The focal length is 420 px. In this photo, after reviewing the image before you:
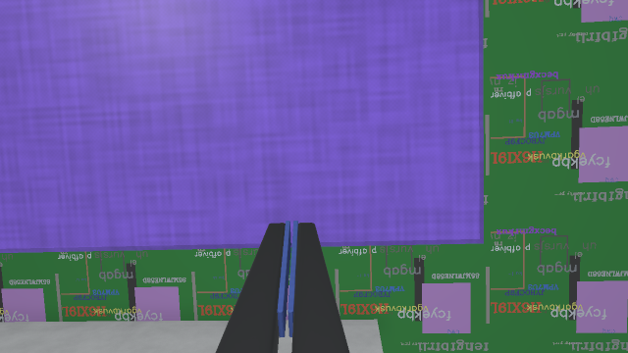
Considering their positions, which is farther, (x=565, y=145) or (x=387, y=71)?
(x=565, y=145)

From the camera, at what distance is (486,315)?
83.3 centimetres

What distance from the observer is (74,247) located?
0.474 ft

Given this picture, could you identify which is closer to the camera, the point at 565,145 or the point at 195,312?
the point at 565,145

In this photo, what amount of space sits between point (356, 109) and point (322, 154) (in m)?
0.018

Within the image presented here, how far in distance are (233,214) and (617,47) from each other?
893 mm

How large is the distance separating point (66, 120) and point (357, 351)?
68.4 centimetres

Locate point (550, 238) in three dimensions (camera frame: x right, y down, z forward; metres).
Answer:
(0.454, 0.119, 0.810)

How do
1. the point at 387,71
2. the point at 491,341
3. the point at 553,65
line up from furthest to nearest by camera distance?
the point at 491,341 → the point at 553,65 → the point at 387,71

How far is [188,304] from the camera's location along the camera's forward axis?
0.875 m

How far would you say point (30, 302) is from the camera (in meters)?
0.900

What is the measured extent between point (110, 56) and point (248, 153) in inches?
2.17

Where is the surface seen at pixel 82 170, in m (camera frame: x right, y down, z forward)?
(-0.077, -0.002, 0.142)

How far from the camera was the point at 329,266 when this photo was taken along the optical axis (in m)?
0.846

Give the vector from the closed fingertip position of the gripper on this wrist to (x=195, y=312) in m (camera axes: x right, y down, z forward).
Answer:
(-0.238, 0.265, 0.752)

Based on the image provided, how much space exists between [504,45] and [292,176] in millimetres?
781

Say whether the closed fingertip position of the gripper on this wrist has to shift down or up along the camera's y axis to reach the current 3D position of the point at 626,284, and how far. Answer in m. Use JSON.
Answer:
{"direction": "down", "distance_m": 0.191}

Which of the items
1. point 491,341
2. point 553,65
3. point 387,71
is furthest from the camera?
point 491,341

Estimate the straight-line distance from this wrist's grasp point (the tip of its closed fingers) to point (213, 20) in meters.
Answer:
0.072

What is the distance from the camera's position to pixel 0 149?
143 mm

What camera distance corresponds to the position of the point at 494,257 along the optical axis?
821 millimetres

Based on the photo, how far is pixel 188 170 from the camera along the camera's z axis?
139 millimetres

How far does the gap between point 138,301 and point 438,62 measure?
2.964 feet

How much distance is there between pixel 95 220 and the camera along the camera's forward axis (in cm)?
14.3

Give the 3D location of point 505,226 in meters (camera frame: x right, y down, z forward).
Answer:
(0.370, 0.097, 0.815)

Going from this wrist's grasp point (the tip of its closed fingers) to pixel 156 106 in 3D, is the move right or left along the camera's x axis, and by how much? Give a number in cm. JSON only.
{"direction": "left", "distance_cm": 4.5}
